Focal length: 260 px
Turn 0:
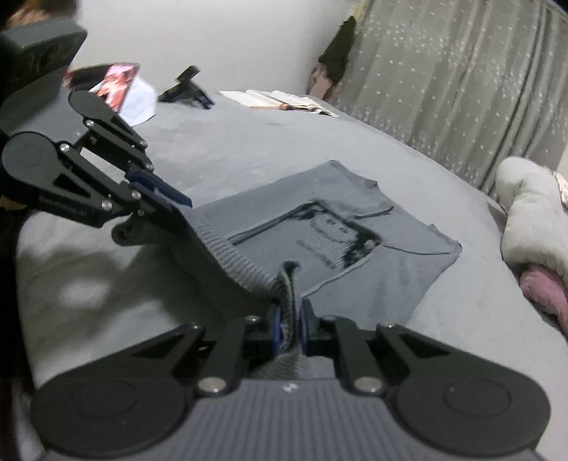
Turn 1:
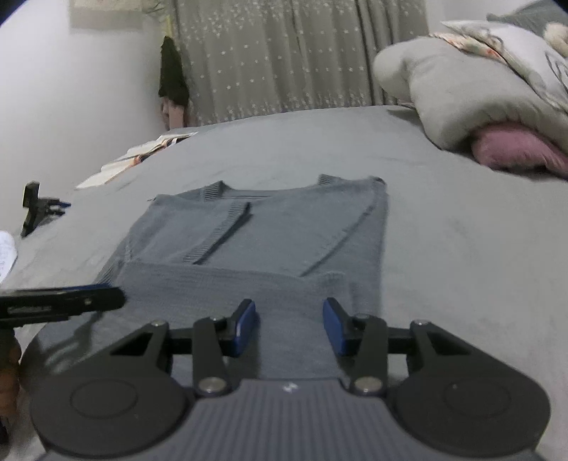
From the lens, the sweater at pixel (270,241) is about 25.1 cm away.
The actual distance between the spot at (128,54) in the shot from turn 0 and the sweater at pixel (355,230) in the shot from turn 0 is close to 174.5 cm.
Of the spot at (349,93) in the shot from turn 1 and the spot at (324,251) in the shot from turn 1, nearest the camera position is the spot at (324,251) in the shot from turn 1.
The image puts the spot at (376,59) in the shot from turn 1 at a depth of 86.1 cm.
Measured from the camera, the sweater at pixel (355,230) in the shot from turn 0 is 38.9 cm away.
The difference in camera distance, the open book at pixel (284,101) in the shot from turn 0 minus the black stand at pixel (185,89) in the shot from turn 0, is 43.0 cm.
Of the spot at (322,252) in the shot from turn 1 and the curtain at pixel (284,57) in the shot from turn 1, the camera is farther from the curtain at pixel (284,57) in the shot from turn 1.
